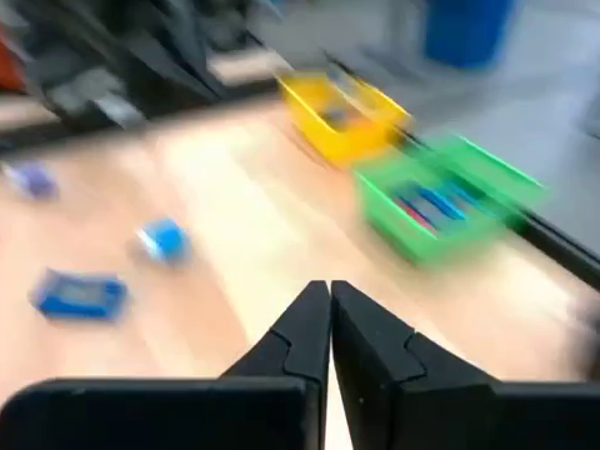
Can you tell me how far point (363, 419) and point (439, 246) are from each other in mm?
317

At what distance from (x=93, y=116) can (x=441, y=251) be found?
0.489m

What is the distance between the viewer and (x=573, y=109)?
8.172 ft

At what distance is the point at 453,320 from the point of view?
1.135ft

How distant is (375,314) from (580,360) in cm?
32.3

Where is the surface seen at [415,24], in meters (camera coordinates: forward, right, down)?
(3.318, 0.933, -1.622)

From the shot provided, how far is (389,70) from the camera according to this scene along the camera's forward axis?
114.00 inches

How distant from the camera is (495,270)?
391mm

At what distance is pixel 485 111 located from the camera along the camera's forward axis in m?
2.453

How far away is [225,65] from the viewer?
28.88 inches

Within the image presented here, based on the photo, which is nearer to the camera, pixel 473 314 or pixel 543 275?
pixel 473 314

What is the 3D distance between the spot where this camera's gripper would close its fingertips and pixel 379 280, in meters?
0.278

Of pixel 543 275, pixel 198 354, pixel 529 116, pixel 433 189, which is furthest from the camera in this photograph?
pixel 529 116

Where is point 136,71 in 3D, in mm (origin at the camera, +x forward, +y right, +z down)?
(291, -118, -111)

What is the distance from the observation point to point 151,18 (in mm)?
304

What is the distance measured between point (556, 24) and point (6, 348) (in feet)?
15.110

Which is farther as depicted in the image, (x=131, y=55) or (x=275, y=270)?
(x=275, y=270)

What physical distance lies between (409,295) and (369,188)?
109 millimetres

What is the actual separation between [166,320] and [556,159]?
2.268 meters

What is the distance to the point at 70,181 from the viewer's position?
18.80 inches

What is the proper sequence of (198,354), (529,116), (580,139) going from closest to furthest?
(198,354), (580,139), (529,116)

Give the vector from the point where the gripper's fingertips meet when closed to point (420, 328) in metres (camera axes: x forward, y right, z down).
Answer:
(0.231, 0.093, 0.066)

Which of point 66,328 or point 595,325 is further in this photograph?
point 66,328

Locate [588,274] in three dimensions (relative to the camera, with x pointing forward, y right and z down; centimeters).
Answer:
(38.1, 26.6, 4.6)

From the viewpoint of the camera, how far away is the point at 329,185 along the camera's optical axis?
48.6 centimetres

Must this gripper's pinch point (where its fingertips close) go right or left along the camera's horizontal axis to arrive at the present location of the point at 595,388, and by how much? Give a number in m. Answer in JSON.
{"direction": "right", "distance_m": 0.019}

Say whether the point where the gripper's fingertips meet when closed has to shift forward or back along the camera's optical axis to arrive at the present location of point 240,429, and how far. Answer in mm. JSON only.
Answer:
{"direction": "back", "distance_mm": 73}
